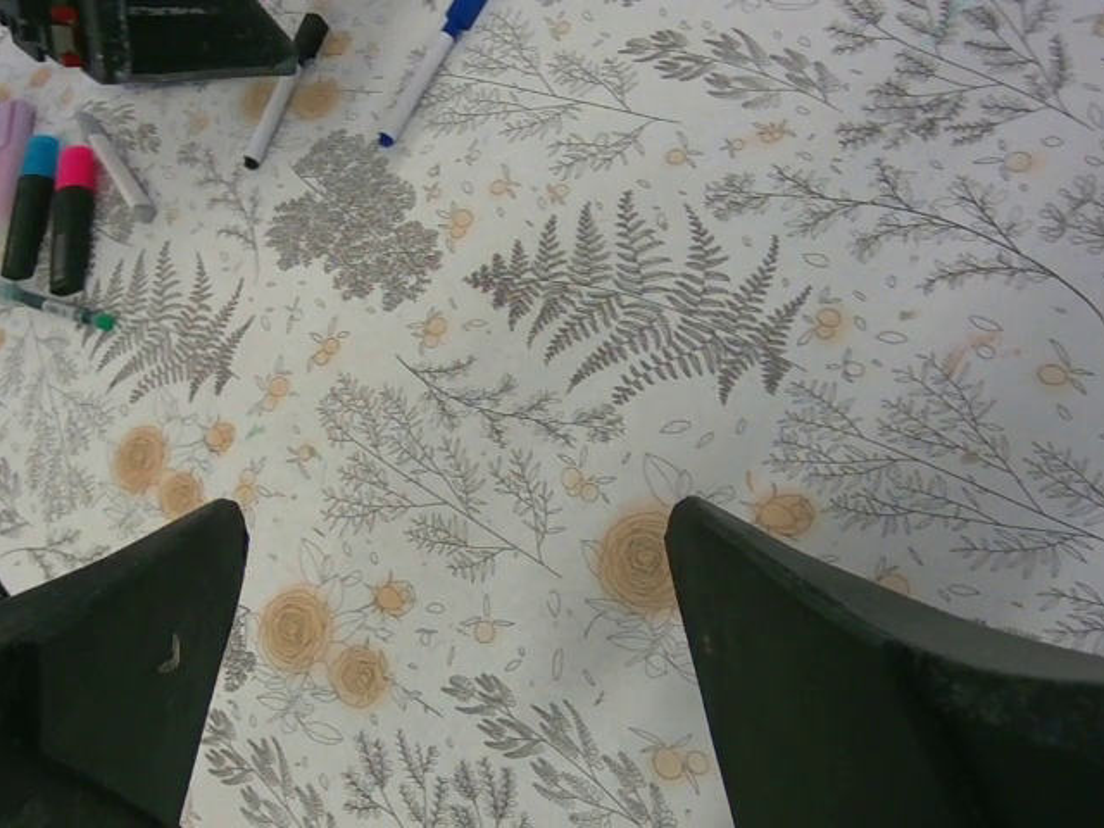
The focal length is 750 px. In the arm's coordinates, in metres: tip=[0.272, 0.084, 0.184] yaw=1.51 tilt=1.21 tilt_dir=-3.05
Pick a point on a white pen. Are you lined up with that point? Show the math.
White pen: at (444, 35)
Going straight down, the gripper lands at: (624, 589)
Error right in the image ≈ -0.079 m
Error up in the image ≈ 0.311 m
Image right, in the arm's axes = (cos(yaw), sin(yaw)) = (cos(1.51), sin(1.51)) = (0.061, 0.998)
Image up, in the arm's axes = (-sin(yaw), cos(yaw)) = (-0.998, 0.061)
Move = error right × image right + error up × image up = -0.079 × (0.061, 0.998) + 0.311 × (-0.998, 0.061) = (-0.315, -0.060) m
Goal = tip + move = (0.272, 0.084) + (-0.315, -0.060) = (-0.043, 0.024) m
Length of the move = √((-0.315)² + (-0.060)²) = 0.321 m
Lined up (within 0.02 m)? 0.321 ≥ 0.02, so no
